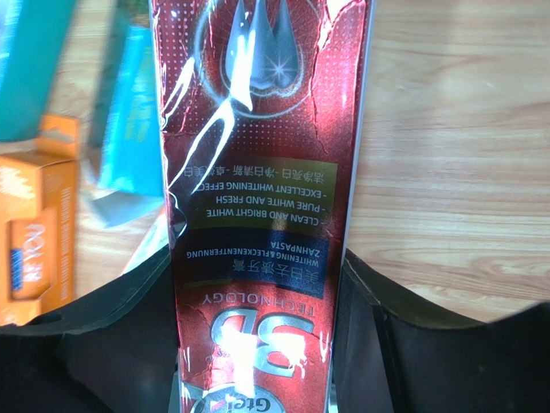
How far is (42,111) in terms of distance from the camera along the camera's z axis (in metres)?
0.239

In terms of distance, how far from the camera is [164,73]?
9.4cm

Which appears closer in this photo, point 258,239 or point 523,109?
point 258,239

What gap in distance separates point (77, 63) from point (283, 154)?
203 millimetres

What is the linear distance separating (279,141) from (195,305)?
0.151 feet

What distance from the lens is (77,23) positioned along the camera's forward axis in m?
0.225

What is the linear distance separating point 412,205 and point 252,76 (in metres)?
0.153

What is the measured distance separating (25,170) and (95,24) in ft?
0.332

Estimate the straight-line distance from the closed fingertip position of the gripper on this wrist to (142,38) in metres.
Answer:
0.110

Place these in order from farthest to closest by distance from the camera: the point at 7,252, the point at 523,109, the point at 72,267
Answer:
the point at 72,267, the point at 7,252, the point at 523,109

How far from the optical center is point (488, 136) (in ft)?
0.660

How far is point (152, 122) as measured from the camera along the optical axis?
18.5 cm

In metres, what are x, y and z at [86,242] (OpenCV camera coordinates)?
(-0.139, 0.026, 0.264)

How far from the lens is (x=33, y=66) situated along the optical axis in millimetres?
214

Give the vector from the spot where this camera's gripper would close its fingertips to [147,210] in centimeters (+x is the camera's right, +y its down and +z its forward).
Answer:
(-6.3, -1.5, 5.7)

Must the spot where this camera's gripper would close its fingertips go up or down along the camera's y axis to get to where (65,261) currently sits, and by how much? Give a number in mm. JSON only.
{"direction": "down", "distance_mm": 24}

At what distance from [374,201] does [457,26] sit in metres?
0.099

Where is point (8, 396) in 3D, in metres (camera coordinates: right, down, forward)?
(-0.023, 0.016, 0.030)

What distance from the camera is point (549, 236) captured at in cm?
20.8

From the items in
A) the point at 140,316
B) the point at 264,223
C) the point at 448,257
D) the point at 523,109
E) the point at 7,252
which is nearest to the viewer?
the point at 140,316

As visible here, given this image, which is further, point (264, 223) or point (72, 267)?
point (72, 267)

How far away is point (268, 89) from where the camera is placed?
9.3 centimetres

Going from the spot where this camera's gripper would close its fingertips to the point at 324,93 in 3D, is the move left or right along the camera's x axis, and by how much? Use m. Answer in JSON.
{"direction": "right", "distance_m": 0.022}

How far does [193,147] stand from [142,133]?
99 mm

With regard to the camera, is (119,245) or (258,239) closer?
(258,239)

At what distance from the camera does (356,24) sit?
88mm

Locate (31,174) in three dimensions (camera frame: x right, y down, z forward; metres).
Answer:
(-0.152, -0.020, 0.220)
